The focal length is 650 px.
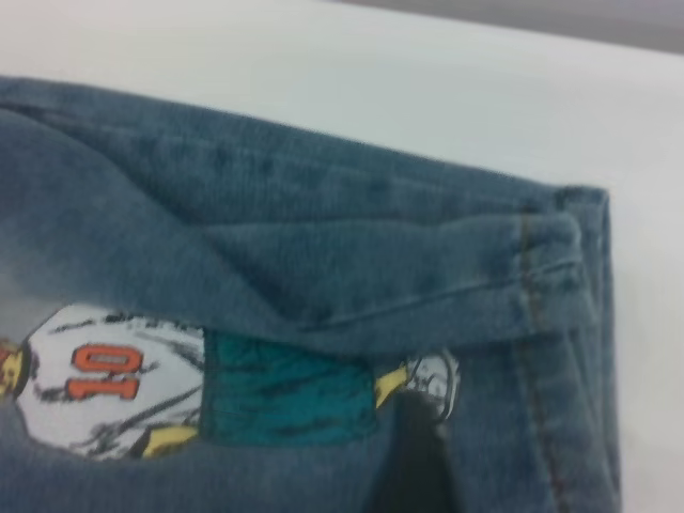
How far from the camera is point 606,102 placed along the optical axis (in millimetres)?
284

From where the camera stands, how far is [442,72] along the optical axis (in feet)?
0.962

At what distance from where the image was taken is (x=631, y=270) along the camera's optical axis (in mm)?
256

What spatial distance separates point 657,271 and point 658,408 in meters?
0.054

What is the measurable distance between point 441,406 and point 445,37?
0.576 ft

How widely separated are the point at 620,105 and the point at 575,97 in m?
0.019

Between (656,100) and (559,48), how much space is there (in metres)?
0.049

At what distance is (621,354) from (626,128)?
0.099 metres

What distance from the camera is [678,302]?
0.246 metres

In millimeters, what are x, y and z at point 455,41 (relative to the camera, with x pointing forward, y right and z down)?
(303, 55, -103)

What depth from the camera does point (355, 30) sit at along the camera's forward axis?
306mm

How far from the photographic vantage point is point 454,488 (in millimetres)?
211

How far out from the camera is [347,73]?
0.295 metres

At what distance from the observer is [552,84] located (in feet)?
0.945

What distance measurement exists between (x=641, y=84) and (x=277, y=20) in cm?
16.7

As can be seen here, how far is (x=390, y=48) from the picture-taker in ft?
0.984

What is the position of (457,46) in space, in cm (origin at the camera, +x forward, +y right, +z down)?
(30.0, 5.6, -9.9)

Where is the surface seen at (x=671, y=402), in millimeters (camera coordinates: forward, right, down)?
(235, 120, 50)
